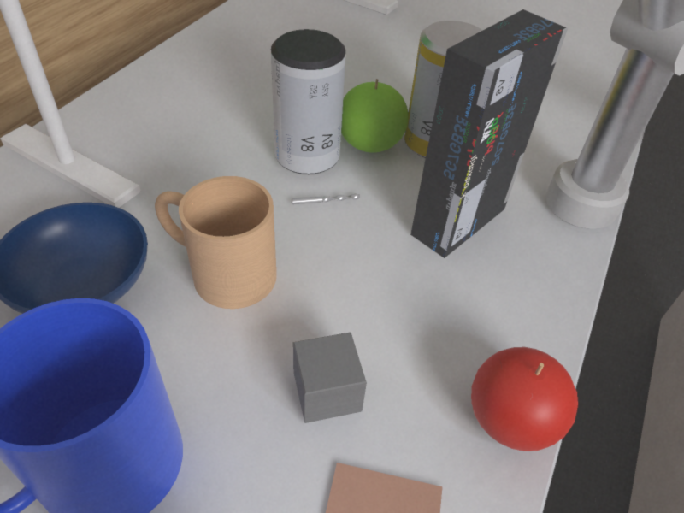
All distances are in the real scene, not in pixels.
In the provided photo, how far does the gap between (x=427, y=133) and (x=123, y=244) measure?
0.306m

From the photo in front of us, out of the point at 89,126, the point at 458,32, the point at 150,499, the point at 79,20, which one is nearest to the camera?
the point at 150,499

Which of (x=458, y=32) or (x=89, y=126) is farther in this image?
(x=89, y=126)

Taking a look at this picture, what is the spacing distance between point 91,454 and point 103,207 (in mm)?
258

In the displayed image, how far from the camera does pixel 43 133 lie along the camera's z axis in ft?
1.920

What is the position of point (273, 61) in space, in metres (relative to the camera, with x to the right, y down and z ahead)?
(-0.060, -0.170, 0.508)

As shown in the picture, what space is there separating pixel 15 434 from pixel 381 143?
39.6 centimetres

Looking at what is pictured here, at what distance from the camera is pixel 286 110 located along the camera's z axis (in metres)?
0.529

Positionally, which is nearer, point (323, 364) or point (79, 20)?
point (323, 364)

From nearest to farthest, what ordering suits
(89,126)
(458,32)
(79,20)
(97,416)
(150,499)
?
1. (150,499)
2. (97,416)
3. (458,32)
4. (89,126)
5. (79,20)

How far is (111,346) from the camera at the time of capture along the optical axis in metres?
0.356

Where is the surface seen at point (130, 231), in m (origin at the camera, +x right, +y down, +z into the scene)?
(-0.176, -0.021, 0.486)

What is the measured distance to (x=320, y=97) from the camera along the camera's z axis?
0.515 m

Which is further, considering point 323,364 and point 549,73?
point 549,73

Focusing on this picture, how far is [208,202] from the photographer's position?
460 mm

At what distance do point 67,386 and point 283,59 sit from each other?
0.306m

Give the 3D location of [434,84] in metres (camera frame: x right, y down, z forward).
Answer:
(0.086, -0.160, 0.544)

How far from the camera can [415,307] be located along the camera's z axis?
1.564 ft

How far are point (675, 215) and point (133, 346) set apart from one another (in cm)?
153.6

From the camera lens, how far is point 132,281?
1.447 ft

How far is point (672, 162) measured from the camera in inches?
65.59

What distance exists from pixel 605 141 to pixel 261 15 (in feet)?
1.680

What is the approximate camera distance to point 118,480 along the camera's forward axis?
31.3 centimetres
